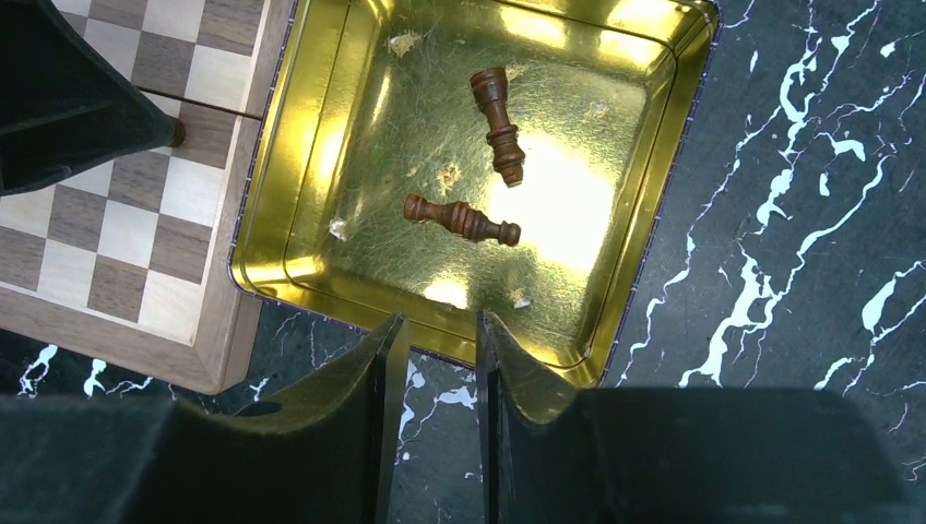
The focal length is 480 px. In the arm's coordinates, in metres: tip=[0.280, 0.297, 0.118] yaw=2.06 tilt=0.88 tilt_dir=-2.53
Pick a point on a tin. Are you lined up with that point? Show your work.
Tin: pixel (645, 229)
Where the gripper would land, going straight down: (474, 299)
Gap right in the picture ≈ 0.076 m
Gap up in the picture ≈ 0.032 m
Picture right, in the arm's axes = (cos(yaw), sin(yaw)) = (cos(2.06), sin(2.06)) = (-0.470, 0.883)
Picture up, in the arm's axes = (-sin(yaw), cos(yaw)) = (-0.883, -0.470)
Move = gap right · picture right + gap up · picture up = 0.076 · (-0.470, 0.883) + 0.032 · (-0.883, -0.470) = (-0.064, 0.052) m
New position = tip + move = (0.280, 0.297) + (-0.064, 0.052) = (0.216, 0.349) m
Distance to move = √((-0.064)² + 0.052²) = 0.082 m
Lined up (within 0.02 m)? 0.082 ≥ 0.02, so no
